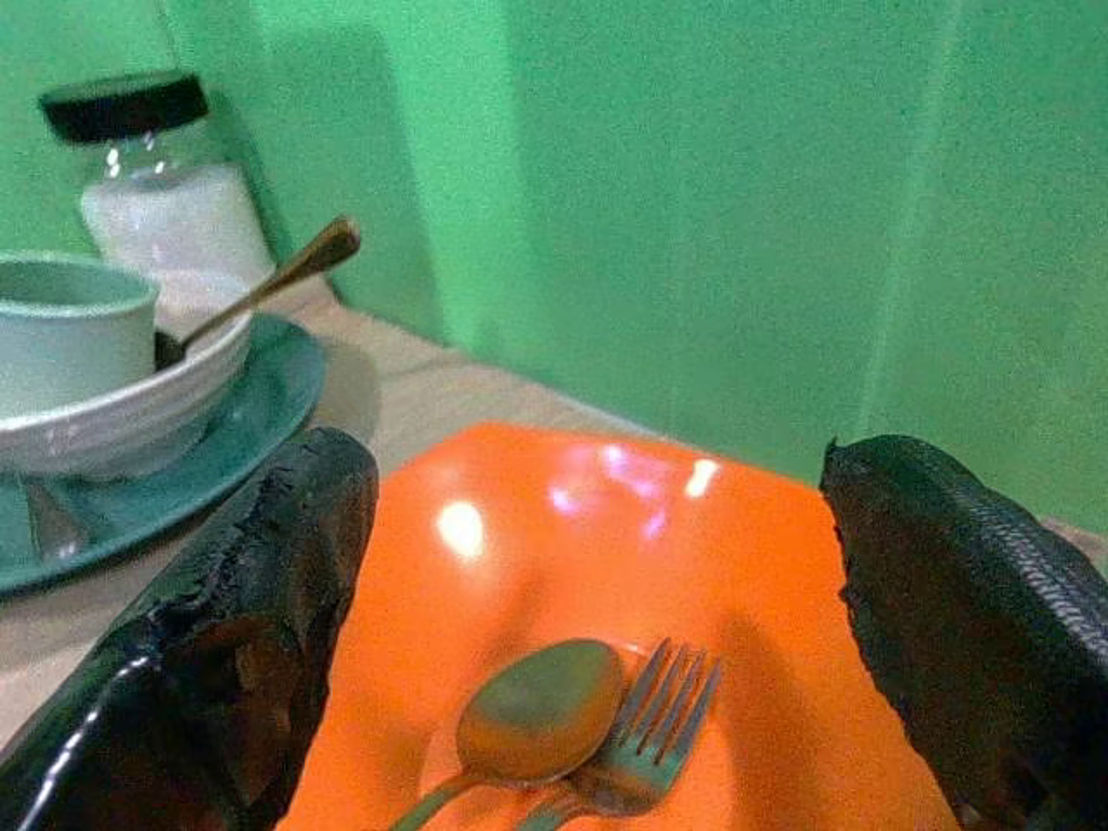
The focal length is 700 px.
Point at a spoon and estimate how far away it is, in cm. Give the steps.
Position in the image: (541, 717)
Opposite edges: (478, 692), (524, 785)
Size in pixels = √((524 − 478)² + (785 − 692)²) = 104 px
Real size ≈ 2.9 cm
Distance = focal length × real size ÷ size in pixels = 700 × 2.9 ÷ 104 = 19.5 cm
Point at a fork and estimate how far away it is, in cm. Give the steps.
Position in the image: (629, 774)
Opposite edges: (606, 738), (670, 787)
Size in pixels = √((670 − 606)² + (787 − 738)²) = 81 px
Real size ≈ 2.1 cm
Distance = focal length × real size ÷ size in pixels = 700 × 2.1 ÷ 81 = 18.1 cm
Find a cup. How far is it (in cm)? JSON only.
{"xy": [78, 345], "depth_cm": 31.3}
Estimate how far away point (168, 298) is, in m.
0.362
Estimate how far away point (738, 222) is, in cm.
23.1
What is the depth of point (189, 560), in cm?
6.4
